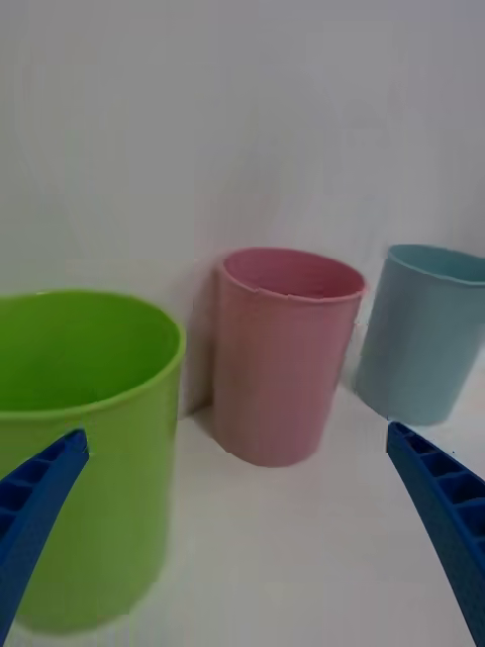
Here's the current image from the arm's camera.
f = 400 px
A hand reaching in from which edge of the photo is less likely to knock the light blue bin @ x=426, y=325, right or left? Left.
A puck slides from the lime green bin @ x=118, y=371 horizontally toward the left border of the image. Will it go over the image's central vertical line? No.
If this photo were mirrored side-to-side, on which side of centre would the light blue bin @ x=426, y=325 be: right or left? Left.
